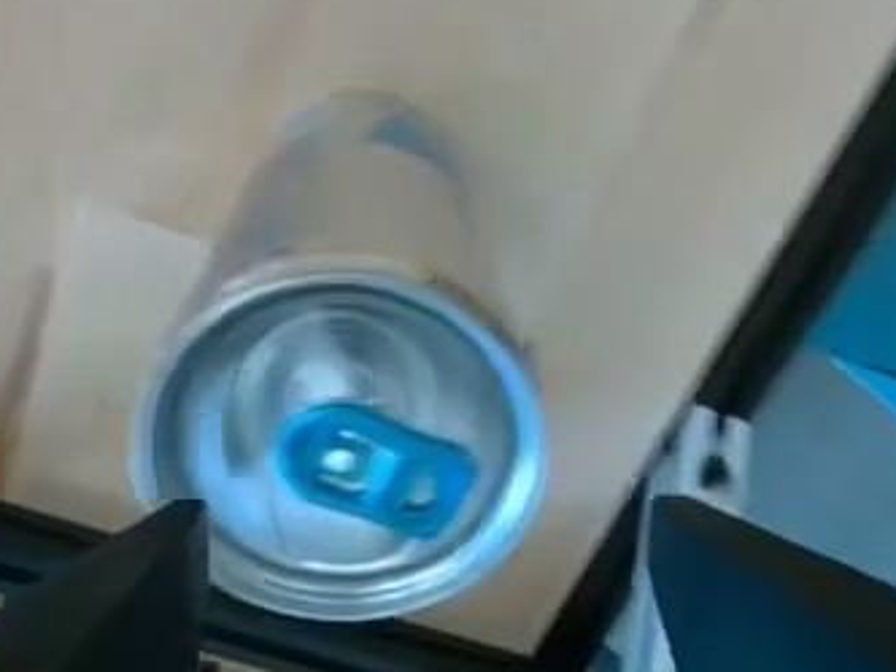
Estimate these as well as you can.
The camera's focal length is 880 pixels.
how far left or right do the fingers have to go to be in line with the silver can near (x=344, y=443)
0.5 inches left

